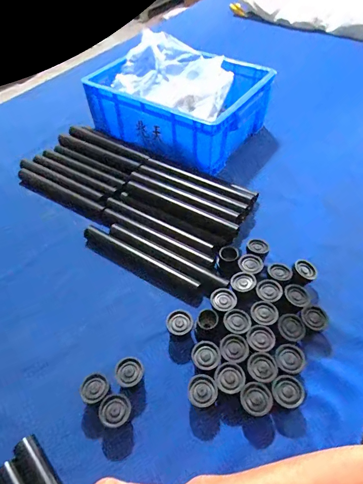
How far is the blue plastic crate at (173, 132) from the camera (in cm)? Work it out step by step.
Edges: (90, 74), (259, 130)
True size ≈ 39.3 cm
Size in the image = √((259 - 90)² + (130 - 74)²) = 178 px
Focal length ≈ 330 px
Depth = focal length × true size / size in the image = 330 × 39.3 / 178 = 72.9 cm
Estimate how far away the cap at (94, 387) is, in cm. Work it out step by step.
Edges: (106, 377), (82, 401)
True size ≈ 4.0 cm
Size in the image = √((106 - 82)² + (401 - 377)²) = 34 px
Depth = focal length × true size / size in the image = 330 × 4.0 / 34 = 38.8 cm
